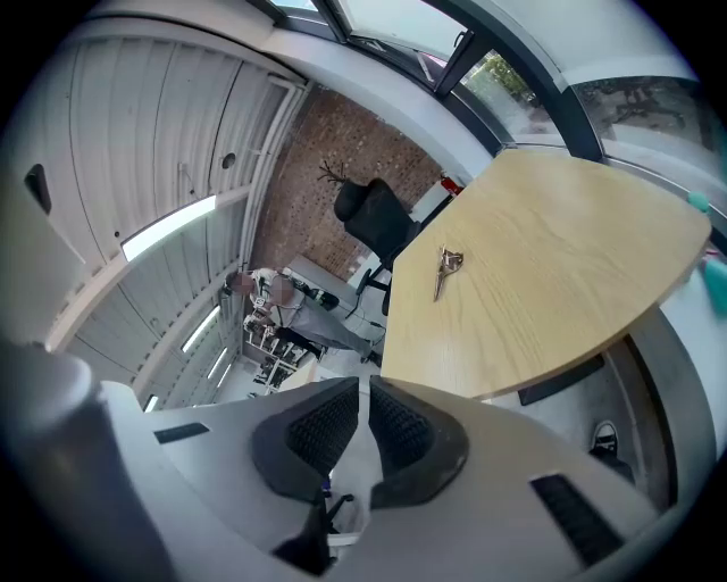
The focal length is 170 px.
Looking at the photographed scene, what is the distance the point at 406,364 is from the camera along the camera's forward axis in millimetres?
348

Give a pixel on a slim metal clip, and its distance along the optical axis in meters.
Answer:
(446, 271), 0.377 meters

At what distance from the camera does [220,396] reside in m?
3.453

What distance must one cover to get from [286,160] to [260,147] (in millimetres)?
503

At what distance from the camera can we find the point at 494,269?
0.267 meters

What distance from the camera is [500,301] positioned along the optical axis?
23.0 centimetres

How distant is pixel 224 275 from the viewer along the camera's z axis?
10.381 feet

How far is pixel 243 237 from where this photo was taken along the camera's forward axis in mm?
2730

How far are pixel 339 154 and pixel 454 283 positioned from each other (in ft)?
8.826

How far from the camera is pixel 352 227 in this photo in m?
1.305

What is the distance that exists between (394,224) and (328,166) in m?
1.920

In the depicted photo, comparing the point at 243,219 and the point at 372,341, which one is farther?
the point at 243,219

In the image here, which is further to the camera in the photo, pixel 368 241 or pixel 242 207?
pixel 242 207

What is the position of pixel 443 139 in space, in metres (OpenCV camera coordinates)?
(0.609, -1.189, 1.006)

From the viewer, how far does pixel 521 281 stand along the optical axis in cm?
20.9

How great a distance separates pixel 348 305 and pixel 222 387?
4.389 metres

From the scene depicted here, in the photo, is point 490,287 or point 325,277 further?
point 325,277

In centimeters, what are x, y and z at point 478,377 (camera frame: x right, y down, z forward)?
(15.8, 11.9, 20.0)
